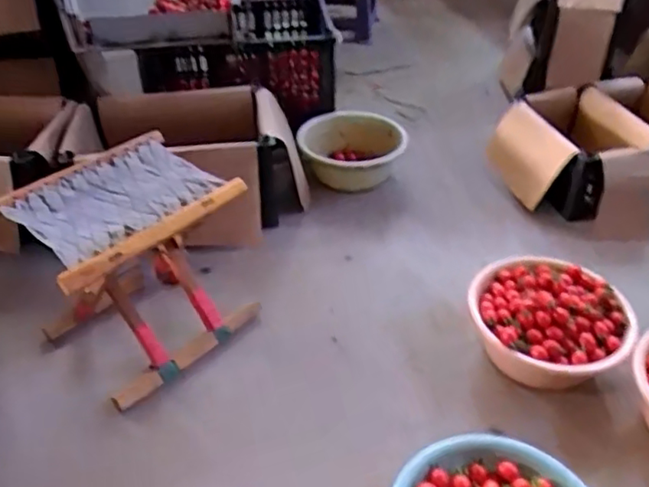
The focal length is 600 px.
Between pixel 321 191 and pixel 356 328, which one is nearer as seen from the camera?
pixel 356 328

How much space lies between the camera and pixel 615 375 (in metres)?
0.950

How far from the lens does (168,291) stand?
45.00 inches

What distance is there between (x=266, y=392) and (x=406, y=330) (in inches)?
10.88

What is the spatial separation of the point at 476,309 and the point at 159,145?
0.593 meters

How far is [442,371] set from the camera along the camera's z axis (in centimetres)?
99.4

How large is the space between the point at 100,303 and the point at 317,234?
0.451 metres

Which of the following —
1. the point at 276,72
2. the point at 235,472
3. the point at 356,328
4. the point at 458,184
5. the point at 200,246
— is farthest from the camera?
the point at 276,72

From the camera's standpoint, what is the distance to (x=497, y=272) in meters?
1.038

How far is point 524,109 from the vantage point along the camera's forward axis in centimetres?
133.7

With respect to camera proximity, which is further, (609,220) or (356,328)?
(609,220)

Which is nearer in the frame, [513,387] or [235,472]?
[235,472]

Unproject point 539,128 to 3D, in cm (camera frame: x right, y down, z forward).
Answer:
(45.6, -24.5, 128.0)

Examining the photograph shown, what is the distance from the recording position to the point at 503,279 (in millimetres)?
1027

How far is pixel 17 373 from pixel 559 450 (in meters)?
0.912

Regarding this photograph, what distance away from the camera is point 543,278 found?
101.3 centimetres

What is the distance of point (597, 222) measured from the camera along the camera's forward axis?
1.282 meters

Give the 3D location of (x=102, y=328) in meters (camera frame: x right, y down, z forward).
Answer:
(-0.386, 0.147, 1.049)

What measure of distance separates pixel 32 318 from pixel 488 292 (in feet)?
2.637

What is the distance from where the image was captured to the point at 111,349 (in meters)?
1.023

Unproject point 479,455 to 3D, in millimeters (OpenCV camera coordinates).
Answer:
(201, 275, 782)

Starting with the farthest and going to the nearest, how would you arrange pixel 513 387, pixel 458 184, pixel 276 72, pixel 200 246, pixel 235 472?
pixel 276 72 → pixel 458 184 → pixel 200 246 → pixel 513 387 → pixel 235 472

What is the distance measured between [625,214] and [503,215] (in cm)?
24.5
